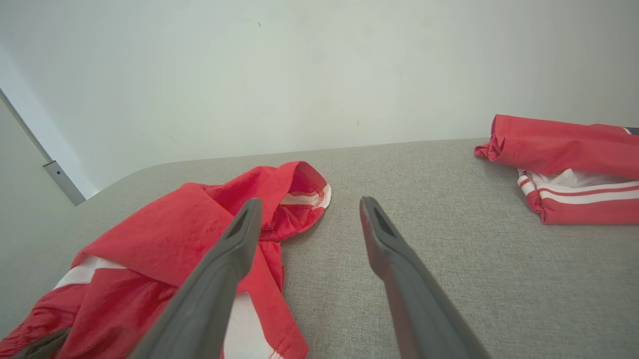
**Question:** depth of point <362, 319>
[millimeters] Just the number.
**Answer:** 176

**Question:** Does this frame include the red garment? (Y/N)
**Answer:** Y

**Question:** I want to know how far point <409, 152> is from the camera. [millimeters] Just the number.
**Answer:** 388

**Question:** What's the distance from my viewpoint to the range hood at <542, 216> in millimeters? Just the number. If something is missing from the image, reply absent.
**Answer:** absent

